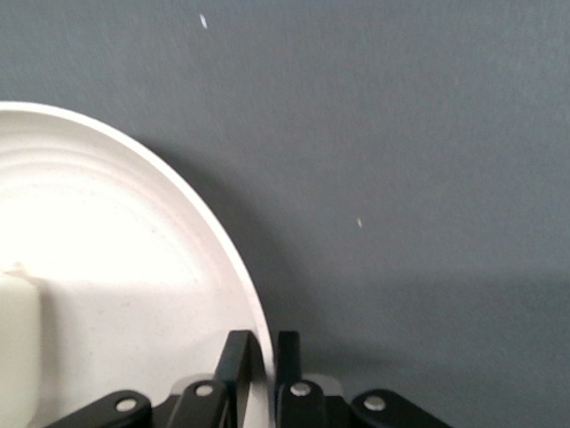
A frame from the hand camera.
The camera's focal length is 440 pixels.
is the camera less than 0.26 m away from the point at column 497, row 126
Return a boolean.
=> true
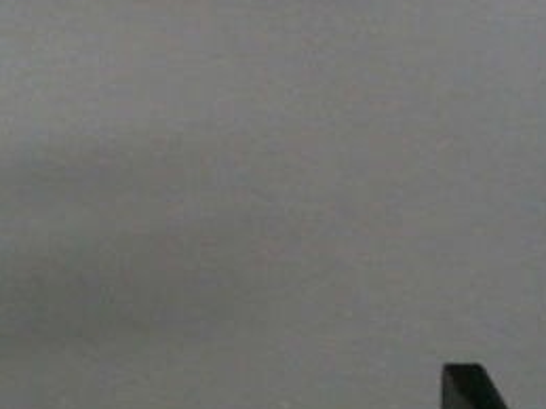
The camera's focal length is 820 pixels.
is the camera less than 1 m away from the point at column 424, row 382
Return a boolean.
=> true
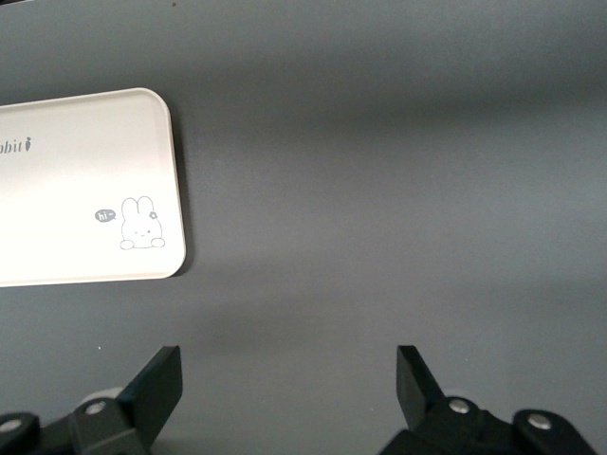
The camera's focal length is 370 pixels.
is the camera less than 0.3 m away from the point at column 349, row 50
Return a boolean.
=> false
